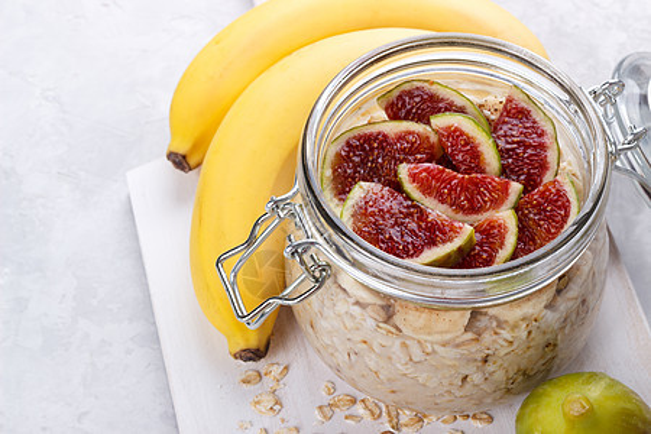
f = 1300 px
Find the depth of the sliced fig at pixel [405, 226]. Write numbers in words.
Forty-four centimetres
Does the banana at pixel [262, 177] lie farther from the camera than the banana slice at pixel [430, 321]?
Yes
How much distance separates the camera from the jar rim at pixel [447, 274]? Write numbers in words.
Forty centimetres
